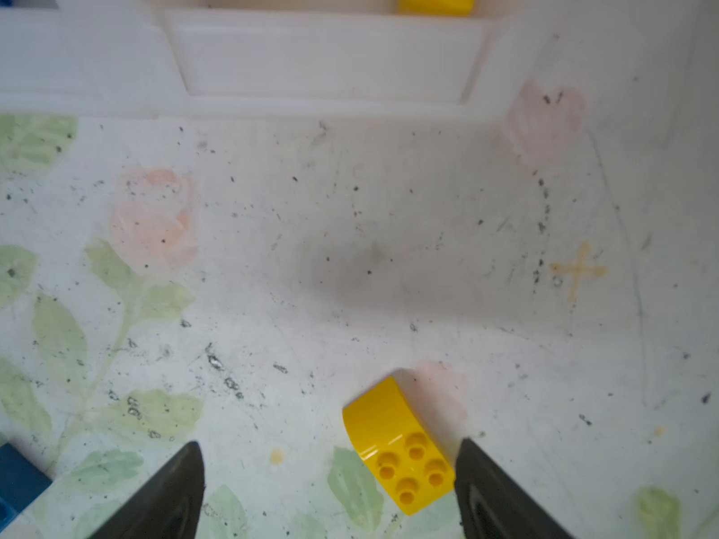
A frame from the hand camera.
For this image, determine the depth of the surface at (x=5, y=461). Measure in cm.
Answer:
Somewhere near 14.2 centimeters.
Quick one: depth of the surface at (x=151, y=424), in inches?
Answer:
That's 6.1 inches.
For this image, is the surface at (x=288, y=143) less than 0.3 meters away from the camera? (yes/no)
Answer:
Yes
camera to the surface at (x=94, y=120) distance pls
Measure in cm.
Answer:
The surface at (x=94, y=120) sits about 12.8 centimeters away.
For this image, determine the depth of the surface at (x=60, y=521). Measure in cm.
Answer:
Somewhere near 15.9 centimeters.
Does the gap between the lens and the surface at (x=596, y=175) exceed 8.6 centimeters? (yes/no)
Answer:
Yes
